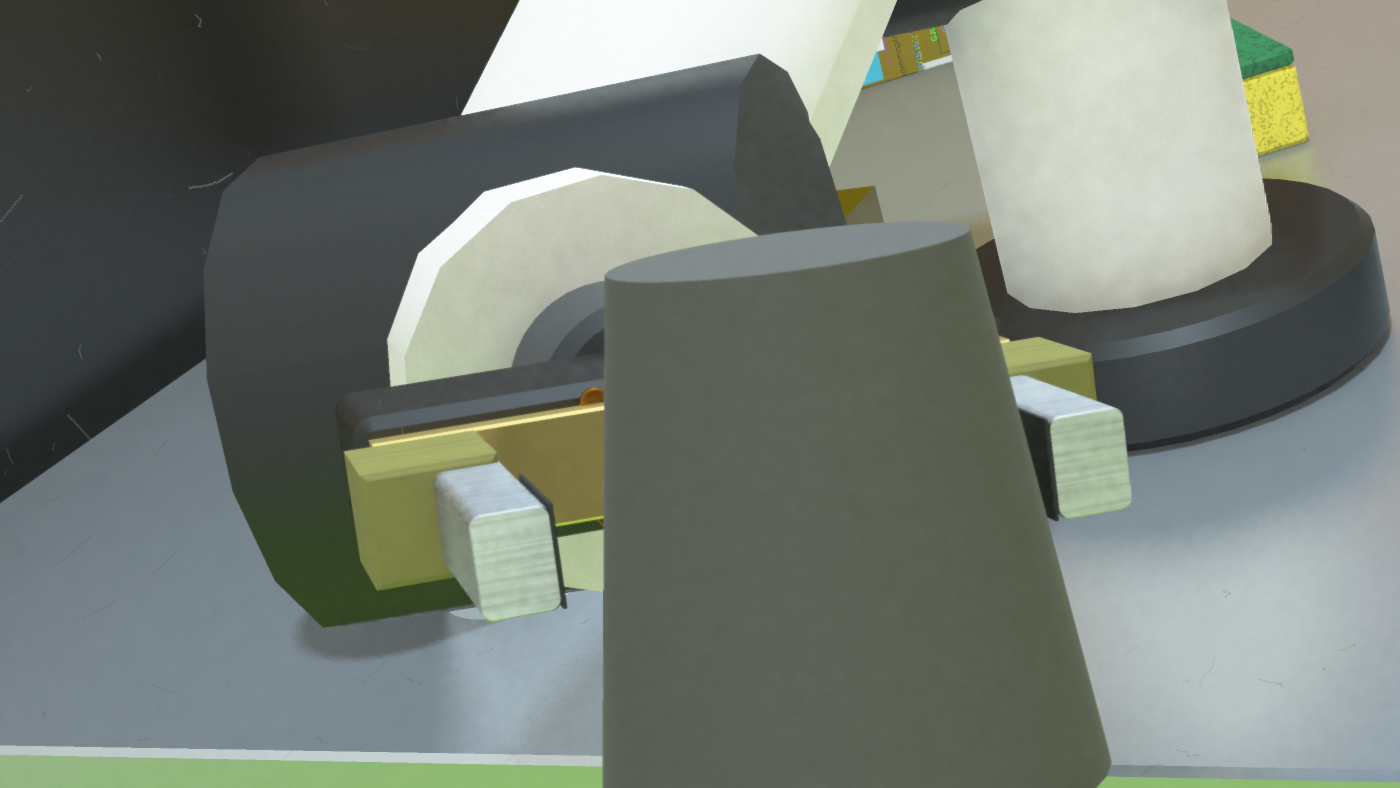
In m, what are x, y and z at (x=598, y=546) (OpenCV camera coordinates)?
(-0.020, 0.030, 0.571)

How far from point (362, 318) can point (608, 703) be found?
0.202 metres

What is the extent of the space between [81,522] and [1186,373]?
0.415 m

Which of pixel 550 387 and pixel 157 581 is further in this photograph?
pixel 157 581

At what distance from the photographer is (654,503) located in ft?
1.282

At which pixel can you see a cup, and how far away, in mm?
(828, 527), 380 mm

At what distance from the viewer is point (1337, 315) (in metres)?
0.841

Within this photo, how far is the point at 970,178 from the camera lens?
1130 millimetres

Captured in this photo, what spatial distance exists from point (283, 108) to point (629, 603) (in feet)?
2.953

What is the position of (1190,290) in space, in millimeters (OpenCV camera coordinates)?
(145, -31, 850)

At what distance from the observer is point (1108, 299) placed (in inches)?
33.59

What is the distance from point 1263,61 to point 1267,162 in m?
0.037

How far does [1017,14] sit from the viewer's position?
82.6 cm

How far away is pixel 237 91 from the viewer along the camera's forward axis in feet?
4.069

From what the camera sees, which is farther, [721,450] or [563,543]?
[563,543]

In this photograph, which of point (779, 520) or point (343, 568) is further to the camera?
point (343, 568)

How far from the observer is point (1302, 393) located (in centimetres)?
83.7

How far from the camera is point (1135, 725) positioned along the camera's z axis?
69.0 cm
